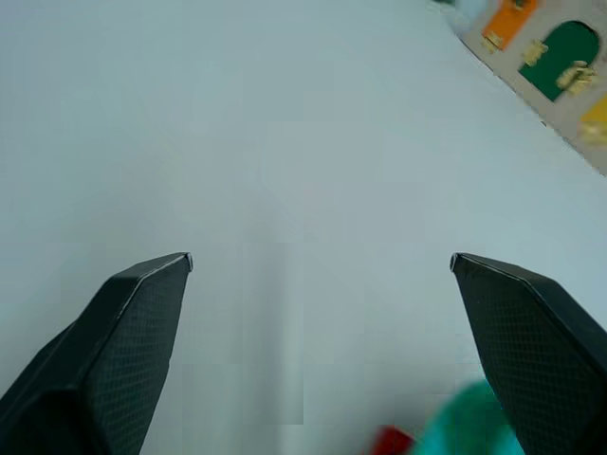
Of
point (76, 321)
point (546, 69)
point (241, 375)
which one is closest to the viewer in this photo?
point (76, 321)

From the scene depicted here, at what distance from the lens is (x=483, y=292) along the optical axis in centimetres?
8.7

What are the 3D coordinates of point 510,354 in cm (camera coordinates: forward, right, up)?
(7.4, 4.2, -2.6)

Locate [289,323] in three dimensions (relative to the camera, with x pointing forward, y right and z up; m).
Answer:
(0.176, -0.007, -0.047)

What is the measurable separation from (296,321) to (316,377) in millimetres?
27

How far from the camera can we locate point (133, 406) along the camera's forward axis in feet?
0.216

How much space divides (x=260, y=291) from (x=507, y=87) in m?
0.493

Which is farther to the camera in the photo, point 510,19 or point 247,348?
point 510,19

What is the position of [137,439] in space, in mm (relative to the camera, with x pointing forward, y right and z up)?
(67, -30, -39)

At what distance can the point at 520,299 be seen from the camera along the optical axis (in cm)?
7.2

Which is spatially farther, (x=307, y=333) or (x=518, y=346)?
(x=307, y=333)

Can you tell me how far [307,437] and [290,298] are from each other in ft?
0.204

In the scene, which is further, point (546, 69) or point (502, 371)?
point (546, 69)

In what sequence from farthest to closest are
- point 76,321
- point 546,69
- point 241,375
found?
1. point 546,69
2. point 241,375
3. point 76,321

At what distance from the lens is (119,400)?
62mm

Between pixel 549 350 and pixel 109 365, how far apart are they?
0.074m

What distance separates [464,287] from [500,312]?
0.064ft

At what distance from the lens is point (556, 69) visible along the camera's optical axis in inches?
18.59

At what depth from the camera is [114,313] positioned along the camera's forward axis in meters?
0.063

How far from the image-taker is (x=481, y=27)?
551 millimetres

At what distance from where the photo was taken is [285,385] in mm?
155

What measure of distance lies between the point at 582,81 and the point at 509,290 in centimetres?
51.6

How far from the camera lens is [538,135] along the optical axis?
43.2 cm
